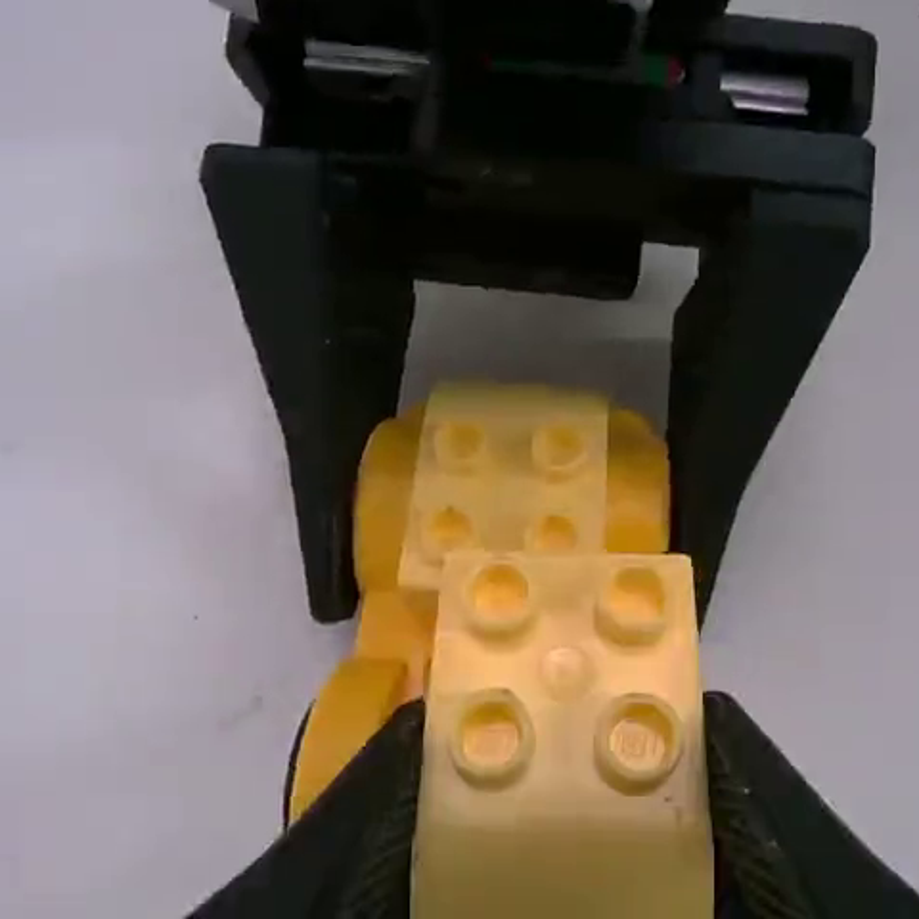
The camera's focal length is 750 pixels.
How far are you from the pale yellow block at 565,824? Measure from the fingertips. Roughly is fine.
16 millimeters.
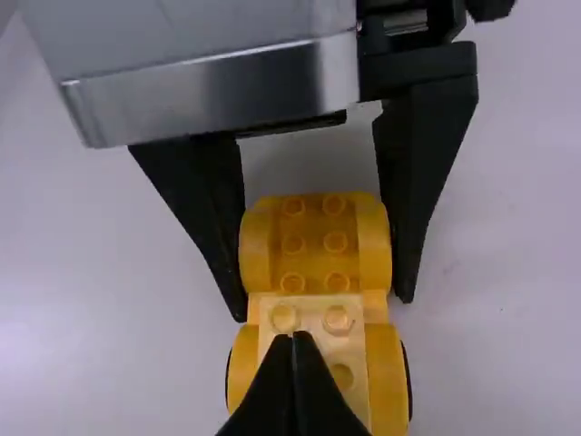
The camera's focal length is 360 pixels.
How far are you from the pale block at 313,318? Measure from the fingertips. Roughly is fine.
15 millimeters.
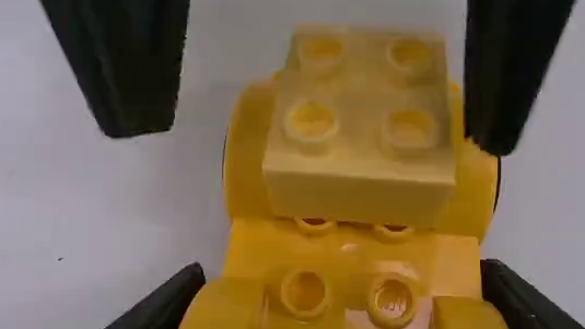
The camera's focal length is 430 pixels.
How far are you from the pale yellow block at 361,187? Measure from the fingertips.
A: 167 millimeters
B: 38 millimeters
C: 80 millimeters
B
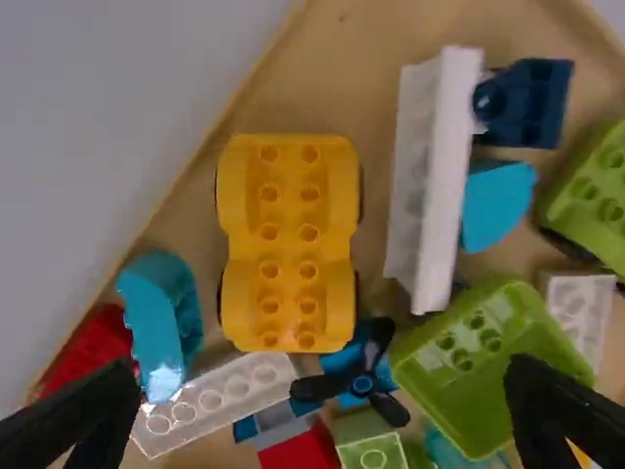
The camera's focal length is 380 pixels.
How far are you from the white panel block at 430,176? Measure from the fingertips.
A: 159 millimeters
B: 83 millimeters
B
